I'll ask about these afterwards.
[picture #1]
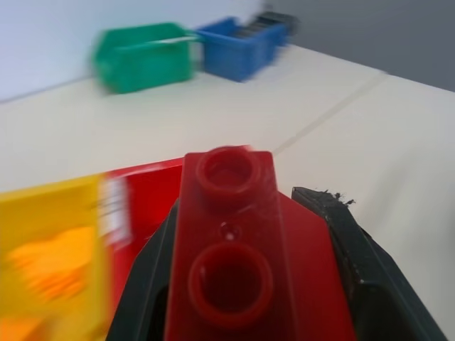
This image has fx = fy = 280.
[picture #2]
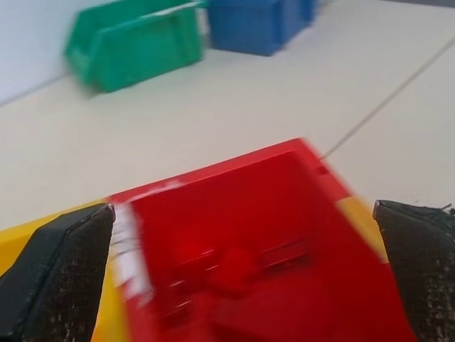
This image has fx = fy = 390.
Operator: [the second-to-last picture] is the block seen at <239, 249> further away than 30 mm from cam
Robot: Yes.
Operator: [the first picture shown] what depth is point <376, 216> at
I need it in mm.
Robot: About 307 mm.
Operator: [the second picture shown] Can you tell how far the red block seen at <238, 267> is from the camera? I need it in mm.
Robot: About 254 mm.
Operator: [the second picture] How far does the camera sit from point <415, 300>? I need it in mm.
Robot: About 83 mm.
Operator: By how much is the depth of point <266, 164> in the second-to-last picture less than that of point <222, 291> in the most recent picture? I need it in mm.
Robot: 178 mm.
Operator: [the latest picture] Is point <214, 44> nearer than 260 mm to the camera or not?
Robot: No.
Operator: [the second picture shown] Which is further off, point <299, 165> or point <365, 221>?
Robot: Point <299, 165>.
